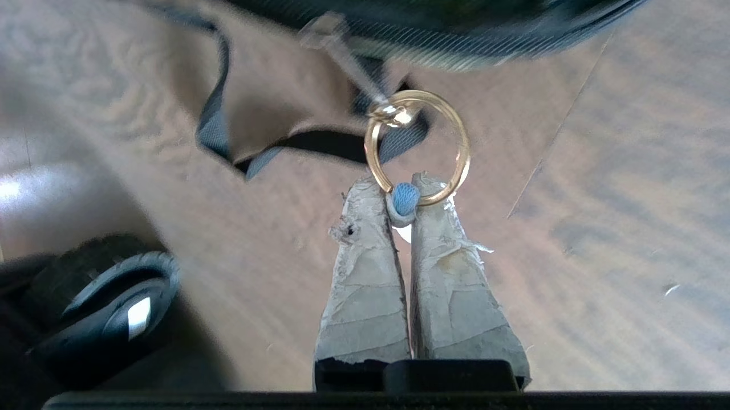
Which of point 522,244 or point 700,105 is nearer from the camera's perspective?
point 700,105

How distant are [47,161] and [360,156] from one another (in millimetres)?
513

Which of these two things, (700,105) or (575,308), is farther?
(575,308)

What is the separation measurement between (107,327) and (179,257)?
0.11 metres

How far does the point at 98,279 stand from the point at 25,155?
0.34 m

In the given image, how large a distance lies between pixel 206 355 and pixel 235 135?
0.29m

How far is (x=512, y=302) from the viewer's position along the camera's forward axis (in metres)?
0.28

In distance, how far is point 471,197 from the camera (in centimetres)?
26.8

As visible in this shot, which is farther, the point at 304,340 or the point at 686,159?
the point at 304,340

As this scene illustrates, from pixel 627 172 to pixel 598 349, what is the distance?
0.429 ft

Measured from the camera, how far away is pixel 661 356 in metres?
0.24

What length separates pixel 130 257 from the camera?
0.39 meters

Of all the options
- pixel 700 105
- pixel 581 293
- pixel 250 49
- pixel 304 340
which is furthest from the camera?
pixel 304 340

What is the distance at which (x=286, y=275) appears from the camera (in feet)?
1.24

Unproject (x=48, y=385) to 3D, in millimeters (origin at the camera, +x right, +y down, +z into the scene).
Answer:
(-246, 138, 283)

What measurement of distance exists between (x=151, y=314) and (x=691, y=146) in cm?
50.6

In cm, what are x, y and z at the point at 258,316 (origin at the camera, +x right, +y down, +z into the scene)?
(-12.4, 12.4, 42.0)

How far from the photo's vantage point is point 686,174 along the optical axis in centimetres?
20.9

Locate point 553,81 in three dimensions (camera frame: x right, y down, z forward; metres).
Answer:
(0.114, -0.077, 0.223)

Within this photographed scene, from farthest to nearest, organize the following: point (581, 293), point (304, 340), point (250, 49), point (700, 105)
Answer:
point (304, 340) → point (250, 49) → point (581, 293) → point (700, 105)

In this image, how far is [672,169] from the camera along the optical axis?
0.21 m

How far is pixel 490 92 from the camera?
0.24m

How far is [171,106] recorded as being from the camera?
37.4 cm
